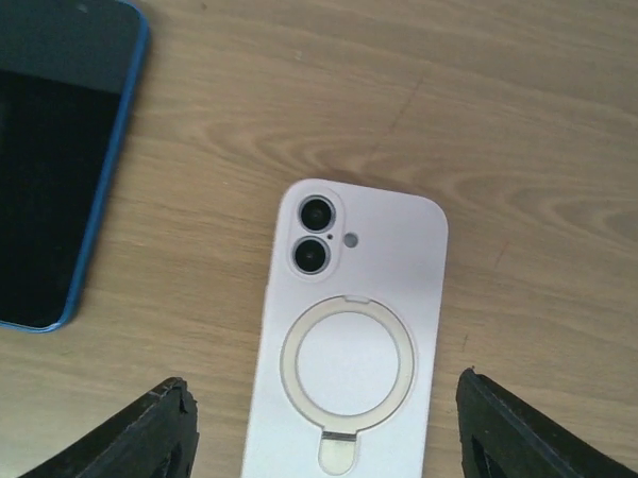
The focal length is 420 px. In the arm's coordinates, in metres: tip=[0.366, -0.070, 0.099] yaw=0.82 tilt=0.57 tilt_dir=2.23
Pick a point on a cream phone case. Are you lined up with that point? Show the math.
Cream phone case: pixel (340, 406)
Where the gripper would land: (308, 356)
Error right in the picture ~ 0.013 m
Error up in the picture ~ -0.020 m
Picture right, in the arm's axes = (cos(yaw), sin(yaw)) = (cos(0.82), sin(0.82)) = (0.682, 0.731)
Picture up, in the arm's axes = (-sin(yaw), cos(yaw)) = (-0.731, 0.682)
Move = error right * picture right + error up * picture up = 0.013 * (0.682, 0.731) + (-0.020) * (-0.731, 0.682) = (0.023, -0.004) m
Target = tip + move = (0.366, -0.070) + (0.023, -0.004) = (0.389, -0.074) m
Distance to move = sqrt(0.023**2 + (-0.004)**2) = 0.023 m
Lined up (within 0.02 m)? 0.023 >= 0.02, so no
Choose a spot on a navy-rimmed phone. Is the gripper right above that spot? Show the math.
Navy-rimmed phone: pixel (62, 58)
Where the gripper would land: (308, 356)
Error right in the picture ~ -0.105 m
Error up in the picture ~ 0.129 m
Picture right, in the arm's axes = (cos(yaw), sin(yaw)) = (cos(0.82), sin(0.82)) = (0.682, 0.731)
Picture up, in the arm's axes = (-sin(yaw), cos(yaw)) = (-0.731, 0.682)
Move = error right * picture right + error up * picture up = -0.105 * (0.682, 0.731) + 0.129 * (-0.731, 0.682) = (-0.166, 0.011) m
Target = tip + move = (0.366, -0.070) + (-0.166, 0.011) = (0.200, -0.059) m
Distance to move = sqrt((-0.166)**2 + 0.011**2) = 0.166 m
Lined up (within 0.02 m)? 0.166 >= 0.02, so no
